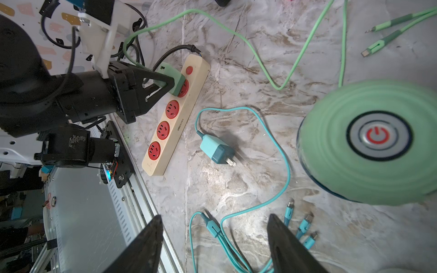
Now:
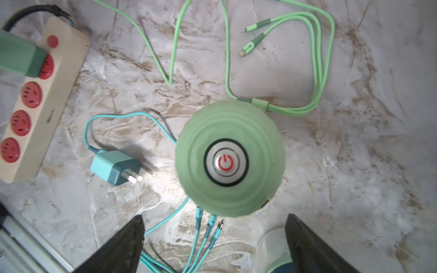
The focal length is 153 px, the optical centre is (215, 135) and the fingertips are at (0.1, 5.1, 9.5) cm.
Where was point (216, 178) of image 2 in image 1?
[363, 151]
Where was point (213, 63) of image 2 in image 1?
[325, 65]
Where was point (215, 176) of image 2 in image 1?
[361, 149]
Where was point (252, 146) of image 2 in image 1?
[418, 118]
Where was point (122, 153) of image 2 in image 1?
[221, 140]
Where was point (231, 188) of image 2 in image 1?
[386, 163]
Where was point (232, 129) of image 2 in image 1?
[387, 101]
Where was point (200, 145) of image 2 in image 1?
[344, 116]
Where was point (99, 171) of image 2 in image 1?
[206, 149]
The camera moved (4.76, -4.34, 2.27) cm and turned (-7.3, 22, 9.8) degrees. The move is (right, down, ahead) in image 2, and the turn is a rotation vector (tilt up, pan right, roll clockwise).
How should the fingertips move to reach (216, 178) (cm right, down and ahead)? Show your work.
In image 1: (363, 151)
Lens distortion: small
Without the rotation = (363, 151) rotated by (7.3, -22, -9.8) degrees = (276, 114)
Shift in y = 114 - 178 = -64 px
Pixels from centre = 114 - 135 = -21 px
Depth = (focal length · move down - pixels from centre · move ahead) / shift = (153 · (-4.34) - (-21) · 2.27) / (-64) = (-664.02 - (-47.67)) / (-64) = -616.35 / (-64) = 9.6 cm
Right of the camera ≈ 0.1 cm
Down from the camera ≈ 2.5 cm
From the fingertips = (right, down, depth) - fingertips = (0.1, 2.5, 9.6) - (0.1, 5.1, 9.5) = (0.0, -2.6, 0.1) cm
Between the fingers? no
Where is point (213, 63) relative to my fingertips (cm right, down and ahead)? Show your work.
In image 1: (325, 65)
Lens distortion: small
Without the rotation = (325, 65) rotated by (7.3, -22, -9.8) degrees = (244, 42)
Shift in x = 244 - 213 = 31 px
Pixels from centre = 244 - 215 = 29 px
Depth = (focal length · move right - pixels from centre · move ahead) / shift = (153 · 4.76 - 29 · 2.27) / 31 = (728.28 - 65.83) / 31 = 662.45 / 31 = 21.4 cm
Right of the camera ≈ -0.3 cm
Down from the camera ≈ -9.4 cm
From the fingertips = (right, down, depth) - fingertips = (-0.3, -9.4, 21.4) - (0.1, 5.1, 9.5) = (-0.4, -14.5, 11.9) cm
Between the fingers? no
